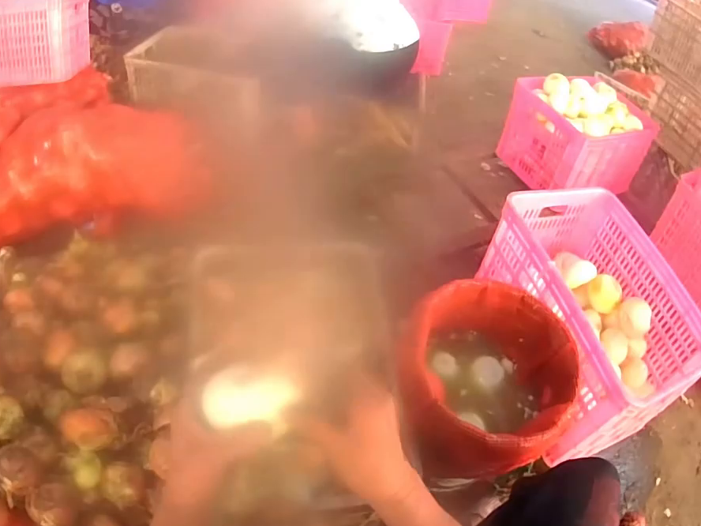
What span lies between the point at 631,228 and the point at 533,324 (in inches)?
16.46

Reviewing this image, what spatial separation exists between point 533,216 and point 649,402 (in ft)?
1.598

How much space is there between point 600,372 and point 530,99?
3.093 ft

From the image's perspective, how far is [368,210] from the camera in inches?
61.41

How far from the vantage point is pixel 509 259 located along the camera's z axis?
3.253 feet

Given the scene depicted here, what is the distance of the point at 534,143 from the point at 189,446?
133.7 centimetres

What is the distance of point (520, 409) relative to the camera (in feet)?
2.742

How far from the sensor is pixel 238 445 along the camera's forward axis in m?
0.387

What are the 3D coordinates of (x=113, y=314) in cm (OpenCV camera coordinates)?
(-48.6, 11.4, 92.2)

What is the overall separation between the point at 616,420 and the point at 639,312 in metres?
0.314

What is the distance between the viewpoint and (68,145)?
1.064 meters

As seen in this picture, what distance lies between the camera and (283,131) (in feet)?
4.594

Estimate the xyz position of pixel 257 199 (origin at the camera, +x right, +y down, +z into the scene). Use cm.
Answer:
(-26.3, -18.1, 135.9)

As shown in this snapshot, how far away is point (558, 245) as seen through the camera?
1151mm

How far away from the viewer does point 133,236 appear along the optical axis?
121.0cm

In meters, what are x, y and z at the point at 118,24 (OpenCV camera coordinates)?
(-0.894, -0.954, 1.602)

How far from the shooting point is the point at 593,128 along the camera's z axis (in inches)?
49.23
